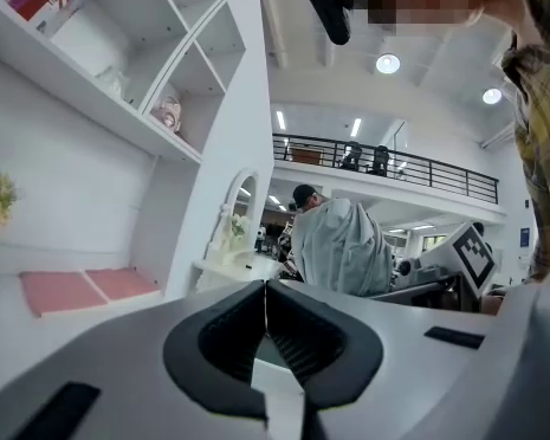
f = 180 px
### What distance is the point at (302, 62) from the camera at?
about 12.9 feet

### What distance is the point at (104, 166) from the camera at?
about 1.4 feet

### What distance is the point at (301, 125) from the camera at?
about 16.2 feet

